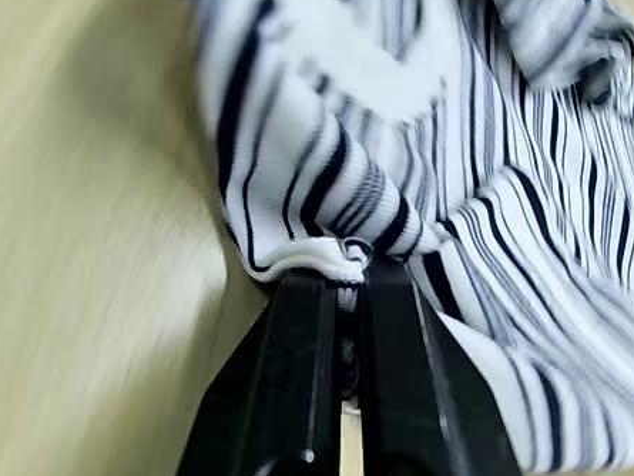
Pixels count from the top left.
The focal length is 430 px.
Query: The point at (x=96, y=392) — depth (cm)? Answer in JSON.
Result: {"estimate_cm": 8.7}
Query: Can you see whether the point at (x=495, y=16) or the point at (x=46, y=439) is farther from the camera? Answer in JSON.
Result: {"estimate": "point at (x=495, y=16)"}
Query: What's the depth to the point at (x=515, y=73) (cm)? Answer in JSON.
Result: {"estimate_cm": 19.9}
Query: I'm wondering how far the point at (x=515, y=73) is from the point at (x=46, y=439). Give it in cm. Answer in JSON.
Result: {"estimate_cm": 21.7}
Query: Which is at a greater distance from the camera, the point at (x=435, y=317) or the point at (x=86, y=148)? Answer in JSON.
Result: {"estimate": "point at (x=86, y=148)"}
